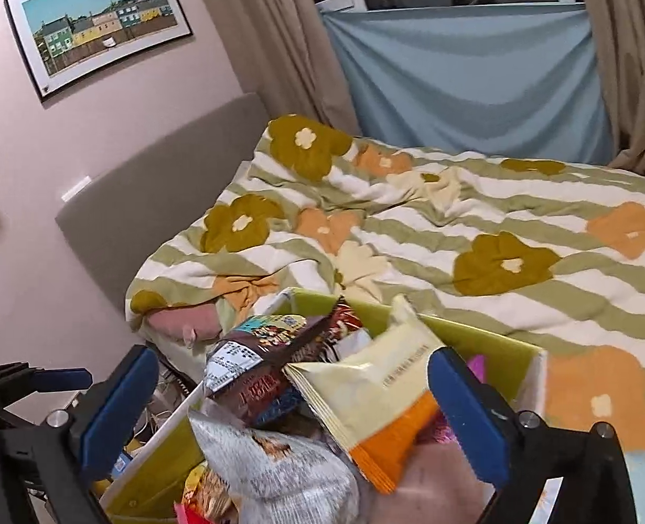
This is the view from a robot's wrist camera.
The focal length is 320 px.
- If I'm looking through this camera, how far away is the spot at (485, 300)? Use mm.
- 576 millimetres
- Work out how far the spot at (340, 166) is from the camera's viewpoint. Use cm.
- 101.7 centimetres
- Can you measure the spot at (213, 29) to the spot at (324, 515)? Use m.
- 1.748 metres
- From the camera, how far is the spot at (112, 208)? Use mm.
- 946 millimetres
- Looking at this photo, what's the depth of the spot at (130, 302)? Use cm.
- 80.0 centimetres
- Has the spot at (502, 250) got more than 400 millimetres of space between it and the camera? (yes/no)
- Yes
